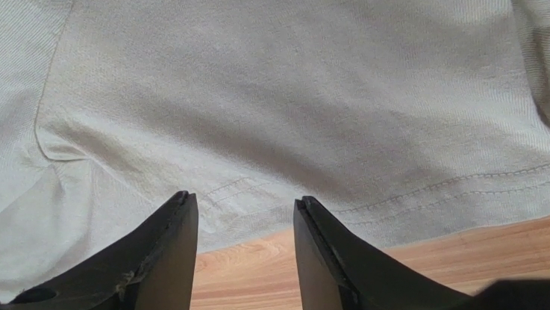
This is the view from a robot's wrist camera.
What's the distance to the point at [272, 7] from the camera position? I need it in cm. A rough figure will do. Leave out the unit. 16
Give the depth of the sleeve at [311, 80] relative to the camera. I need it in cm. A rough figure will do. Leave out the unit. 19
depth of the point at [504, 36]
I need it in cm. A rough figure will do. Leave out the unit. 16
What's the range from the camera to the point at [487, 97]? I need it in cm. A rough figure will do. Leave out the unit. 18
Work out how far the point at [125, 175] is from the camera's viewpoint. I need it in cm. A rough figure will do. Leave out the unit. 25
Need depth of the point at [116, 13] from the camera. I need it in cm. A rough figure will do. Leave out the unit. 18
